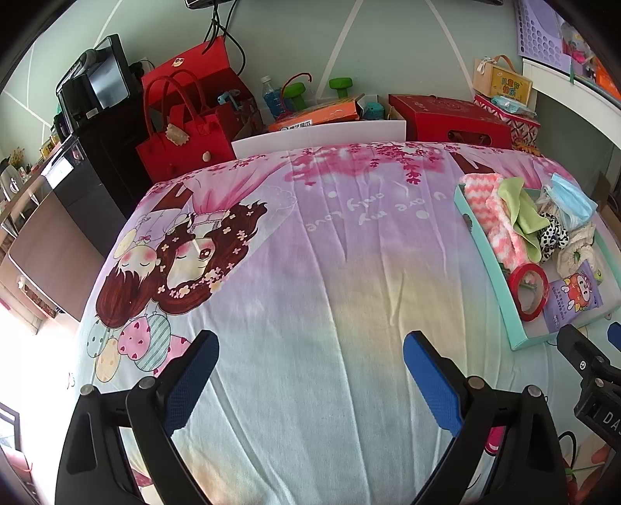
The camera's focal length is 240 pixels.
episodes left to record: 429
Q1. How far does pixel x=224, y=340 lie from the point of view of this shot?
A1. 0.224 meters or so.

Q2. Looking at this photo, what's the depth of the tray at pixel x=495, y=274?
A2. 0.199 meters, roughly.

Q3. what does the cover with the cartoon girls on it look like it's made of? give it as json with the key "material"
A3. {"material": "fabric"}

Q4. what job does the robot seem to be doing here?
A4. it looks like it's tidying or sorting small items and cloths around a tray.

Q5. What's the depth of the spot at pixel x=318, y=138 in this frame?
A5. That's 0.480 meters.

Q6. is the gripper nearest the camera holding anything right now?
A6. no, its jaws are open and not holding anything.

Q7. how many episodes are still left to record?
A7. there are 429 episodes left to record.

